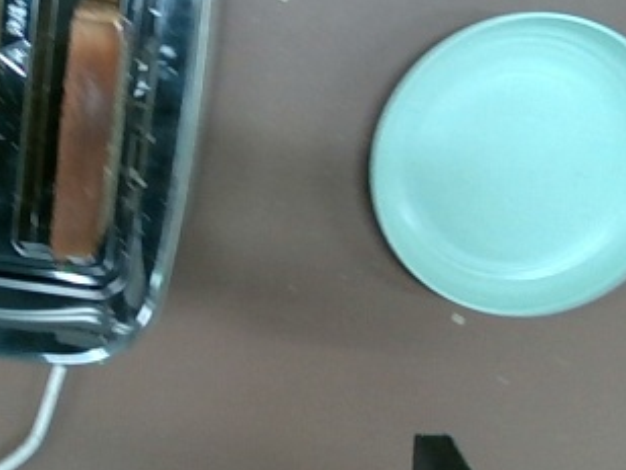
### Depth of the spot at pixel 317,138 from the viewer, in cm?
Roughly 52.3 centimetres

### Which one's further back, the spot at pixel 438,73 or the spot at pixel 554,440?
The spot at pixel 554,440

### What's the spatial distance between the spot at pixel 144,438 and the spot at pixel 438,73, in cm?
Roughly 33.3 centimetres

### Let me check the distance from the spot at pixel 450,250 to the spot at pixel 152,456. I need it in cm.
Roughly 26.4 centimetres

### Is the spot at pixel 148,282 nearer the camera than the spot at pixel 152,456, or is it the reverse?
The spot at pixel 148,282

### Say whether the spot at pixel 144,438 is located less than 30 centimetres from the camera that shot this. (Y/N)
N

